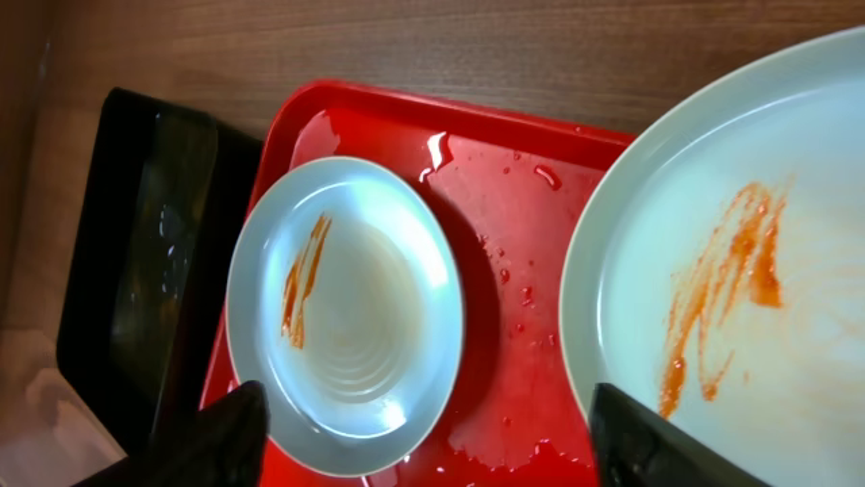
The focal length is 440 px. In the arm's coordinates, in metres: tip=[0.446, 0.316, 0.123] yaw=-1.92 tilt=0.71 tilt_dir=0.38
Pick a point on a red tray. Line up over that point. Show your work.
Red tray: at (527, 257)
Going straight down, the gripper lands at: (564, 335)
Error right in the picture ≈ -0.017 m
Error up in the picture ≈ 0.036 m
Picture right, in the arm's axes = (cos(yaw), sin(yaw)) = (cos(-1.92), sin(-1.92)) = (-0.342, -0.940)
Picture up, in the arm's axes = (-sin(yaw), cos(yaw)) = (0.940, -0.342)
Move = error right × picture right + error up × picture up = -0.017 × (-0.342, -0.940) + 0.036 × (0.940, -0.342) = (0.040, 0.004) m
Target = tip + move = (0.446, 0.316) + (0.040, 0.004) = (0.486, 0.320) m
Distance to move = √(0.040² + 0.004²) = 0.040 m
Already lined up (within 0.02 m)? 0.040 ≥ 0.02, so no
